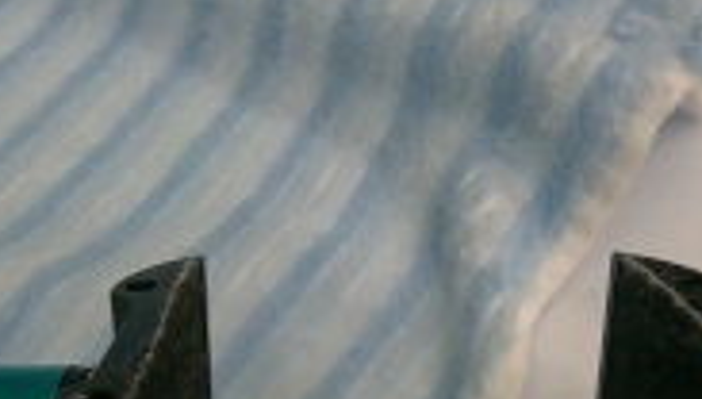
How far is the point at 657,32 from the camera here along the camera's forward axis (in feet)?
0.719

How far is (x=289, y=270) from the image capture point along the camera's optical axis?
0.168 meters

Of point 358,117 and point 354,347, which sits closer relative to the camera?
point 354,347

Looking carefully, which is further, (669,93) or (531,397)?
(669,93)

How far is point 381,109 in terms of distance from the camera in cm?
20.0

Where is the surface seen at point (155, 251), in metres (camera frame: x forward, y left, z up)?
(0.169, 0.040, -0.011)

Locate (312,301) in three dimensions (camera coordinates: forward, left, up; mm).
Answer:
(163, 8, -20)

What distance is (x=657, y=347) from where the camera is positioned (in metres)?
0.090

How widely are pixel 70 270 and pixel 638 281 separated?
113 mm

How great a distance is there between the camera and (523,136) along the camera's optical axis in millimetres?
197

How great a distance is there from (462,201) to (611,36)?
66 mm

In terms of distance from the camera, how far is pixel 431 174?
0.614 feet

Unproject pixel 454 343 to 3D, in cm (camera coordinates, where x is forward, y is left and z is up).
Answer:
(15.9, -2.0, -2.8)

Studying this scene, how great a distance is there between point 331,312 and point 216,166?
0.045m

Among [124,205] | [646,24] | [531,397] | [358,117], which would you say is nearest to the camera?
[531,397]

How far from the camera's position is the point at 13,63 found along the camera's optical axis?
203mm

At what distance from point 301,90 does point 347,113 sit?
0.013 metres

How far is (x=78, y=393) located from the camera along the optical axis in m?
0.073

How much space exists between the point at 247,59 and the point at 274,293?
70 millimetres

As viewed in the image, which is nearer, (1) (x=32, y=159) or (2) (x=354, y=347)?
(2) (x=354, y=347)

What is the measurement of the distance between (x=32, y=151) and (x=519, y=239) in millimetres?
108

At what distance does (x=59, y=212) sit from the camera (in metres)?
0.174

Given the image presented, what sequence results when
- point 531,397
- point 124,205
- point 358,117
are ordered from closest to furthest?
point 531,397 → point 124,205 → point 358,117
